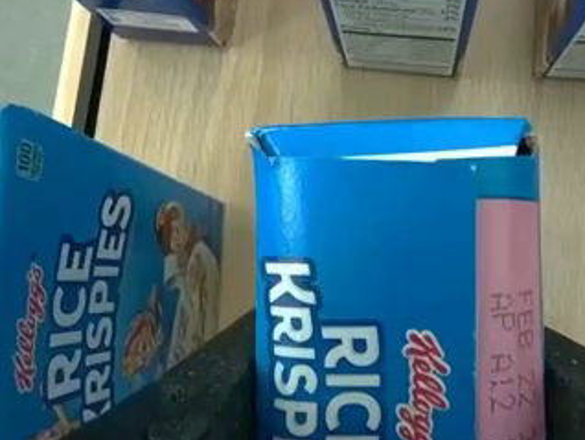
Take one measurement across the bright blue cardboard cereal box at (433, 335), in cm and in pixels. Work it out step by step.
Real size ≈ 3.6 cm
Endpoints: (257, 338), (541, 334)
Size in pixels = √((541 - 257)² + (338 - 334)²) = 284 px
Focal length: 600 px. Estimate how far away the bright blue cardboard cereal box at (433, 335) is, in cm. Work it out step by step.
Distance from the camera = focal length · real size / size in pixels = 600 · 3.6 / 284 = 7.6 cm
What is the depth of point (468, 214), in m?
0.072
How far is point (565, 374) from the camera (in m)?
0.076
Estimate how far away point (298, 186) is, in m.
0.075
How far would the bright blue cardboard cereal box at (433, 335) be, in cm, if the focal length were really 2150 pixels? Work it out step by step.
Distance from the camera = focal length · real size / size in pixels = 2150 · 3.6 / 284 = 27.3 cm
